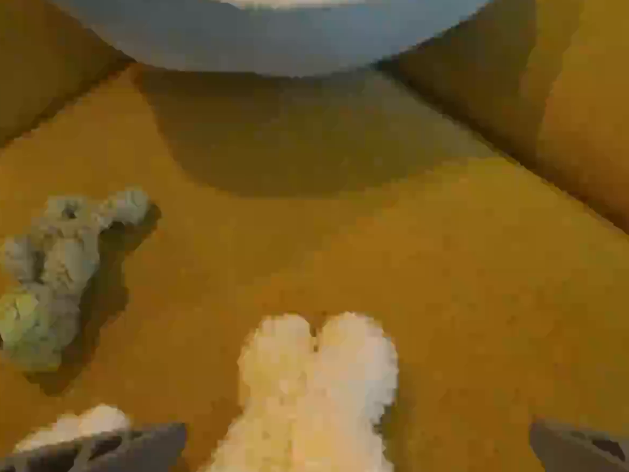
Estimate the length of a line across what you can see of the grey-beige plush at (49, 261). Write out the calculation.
True size ≈ 5.8 cm
Opposite edges: (8, 237), (90, 286)
Size in the image = √((90 - 8)² + (286 - 237)²) = 96 px
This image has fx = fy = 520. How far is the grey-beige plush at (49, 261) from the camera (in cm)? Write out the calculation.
Depth = focal length × true size / size in the image = 520 × 5.8 / 96 = 31.4 cm
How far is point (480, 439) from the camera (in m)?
0.284
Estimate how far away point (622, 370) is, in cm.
30.2
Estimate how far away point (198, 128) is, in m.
0.423
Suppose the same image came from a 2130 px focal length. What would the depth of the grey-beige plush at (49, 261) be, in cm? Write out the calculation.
Depth = focal length × true size / size in the image = 2130 × 5.8 / 96 = 128.7 cm
